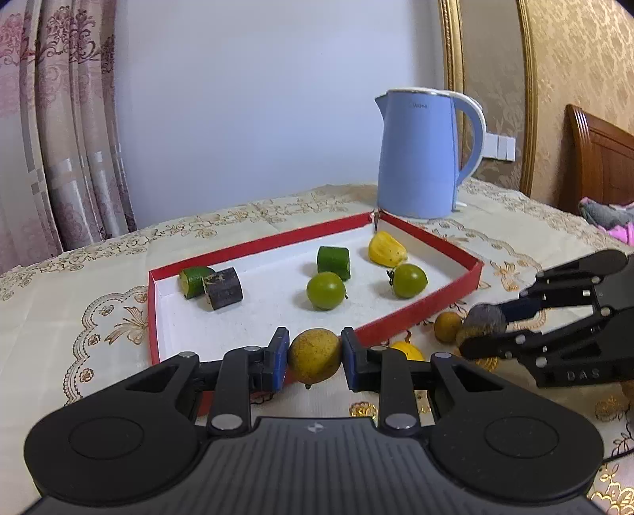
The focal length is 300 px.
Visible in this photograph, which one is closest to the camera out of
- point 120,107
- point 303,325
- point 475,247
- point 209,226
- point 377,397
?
point 377,397

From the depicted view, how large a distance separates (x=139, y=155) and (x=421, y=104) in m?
1.089

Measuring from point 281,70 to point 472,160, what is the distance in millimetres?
781

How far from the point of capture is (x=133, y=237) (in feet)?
1.529

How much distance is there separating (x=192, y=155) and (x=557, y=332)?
1.192 meters

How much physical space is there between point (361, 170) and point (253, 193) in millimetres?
432

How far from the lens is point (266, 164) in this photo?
1074mm

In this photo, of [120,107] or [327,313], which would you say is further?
[120,107]

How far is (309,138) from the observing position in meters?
1.036

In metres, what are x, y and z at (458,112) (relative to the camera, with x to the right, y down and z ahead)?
(0.483, -0.507, 0.819)

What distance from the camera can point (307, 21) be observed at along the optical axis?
80.0cm

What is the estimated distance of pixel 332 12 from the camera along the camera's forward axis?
77.6 cm

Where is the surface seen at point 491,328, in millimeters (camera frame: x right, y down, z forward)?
(124, 45, 178)

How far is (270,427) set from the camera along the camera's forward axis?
60 mm

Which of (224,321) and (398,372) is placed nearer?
(398,372)

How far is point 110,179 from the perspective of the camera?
2.762 ft

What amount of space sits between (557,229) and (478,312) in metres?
0.453

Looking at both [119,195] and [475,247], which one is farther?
[119,195]

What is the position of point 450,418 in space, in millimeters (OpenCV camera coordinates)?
(32, 36, 57)

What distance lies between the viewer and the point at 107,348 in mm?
229

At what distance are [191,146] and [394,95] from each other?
865 mm

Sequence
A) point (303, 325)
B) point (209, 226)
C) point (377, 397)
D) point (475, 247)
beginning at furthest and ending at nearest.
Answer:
point (209, 226) > point (475, 247) > point (303, 325) > point (377, 397)

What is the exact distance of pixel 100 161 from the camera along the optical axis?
785 mm
